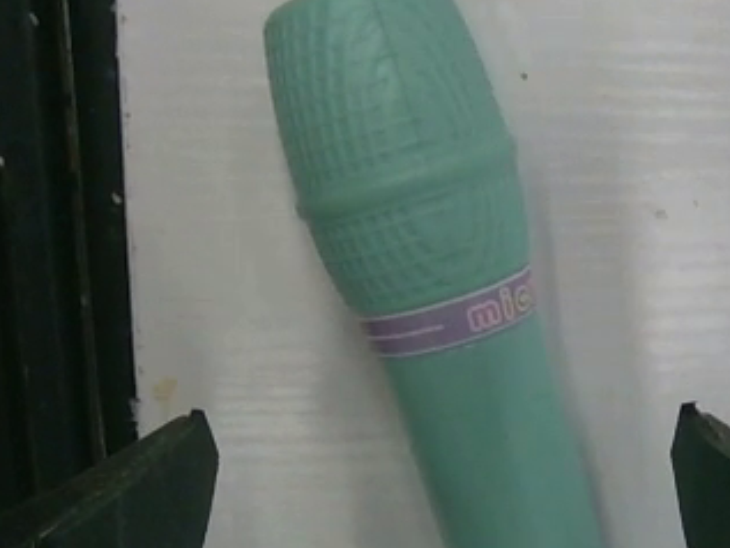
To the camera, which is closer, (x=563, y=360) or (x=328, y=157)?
(x=328, y=157)

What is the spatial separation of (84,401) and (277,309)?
5.3 cm

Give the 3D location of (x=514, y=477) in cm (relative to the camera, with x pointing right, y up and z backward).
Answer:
(3.0, -4.1, -18.0)

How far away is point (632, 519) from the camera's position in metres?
0.21

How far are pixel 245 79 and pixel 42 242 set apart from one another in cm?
6.1

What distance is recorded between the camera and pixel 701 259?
19.8 cm

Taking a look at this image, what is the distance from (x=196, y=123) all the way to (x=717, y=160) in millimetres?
117

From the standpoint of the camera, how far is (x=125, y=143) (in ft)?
0.71

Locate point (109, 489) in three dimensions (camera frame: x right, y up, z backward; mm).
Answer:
(-31, -26, -114)

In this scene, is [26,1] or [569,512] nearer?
[569,512]

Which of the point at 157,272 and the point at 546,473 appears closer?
the point at 546,473

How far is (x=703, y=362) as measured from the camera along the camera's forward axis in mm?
201

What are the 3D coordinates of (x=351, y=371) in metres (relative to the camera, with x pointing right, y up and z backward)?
(-0.003, -0.023, -0.214)

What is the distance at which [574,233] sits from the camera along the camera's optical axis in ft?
0.66

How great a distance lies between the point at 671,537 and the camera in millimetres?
207

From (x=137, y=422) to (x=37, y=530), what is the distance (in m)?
0.12

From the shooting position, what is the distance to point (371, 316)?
0.18m

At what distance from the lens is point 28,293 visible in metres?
0.22

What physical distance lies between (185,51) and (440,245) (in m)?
0.08

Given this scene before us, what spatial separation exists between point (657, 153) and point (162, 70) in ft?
0.37

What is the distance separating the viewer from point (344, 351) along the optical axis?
21.4 centimetres
